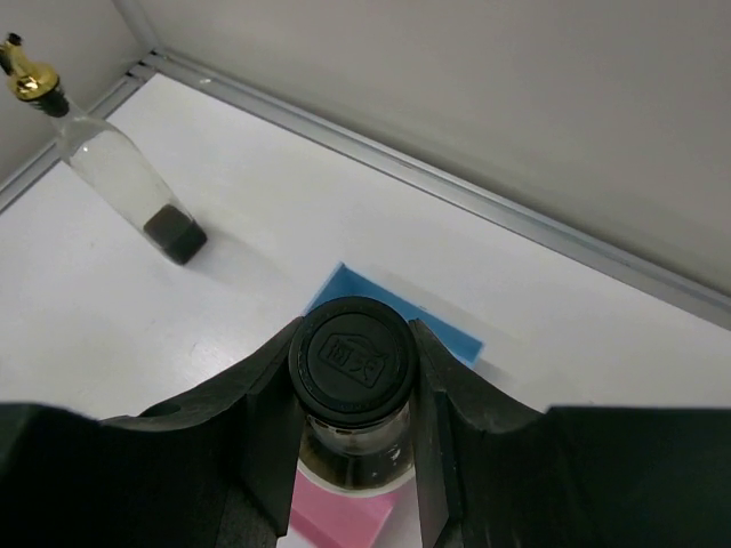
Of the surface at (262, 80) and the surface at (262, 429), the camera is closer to the surface at (262, 429).
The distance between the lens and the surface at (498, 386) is 0.47 m.
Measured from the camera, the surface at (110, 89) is 0.75 m away.
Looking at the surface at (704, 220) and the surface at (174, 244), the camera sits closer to the surface at (704, 220).
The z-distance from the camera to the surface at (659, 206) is 0.46 m.
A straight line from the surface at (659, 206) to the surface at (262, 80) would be 0.57 m long.
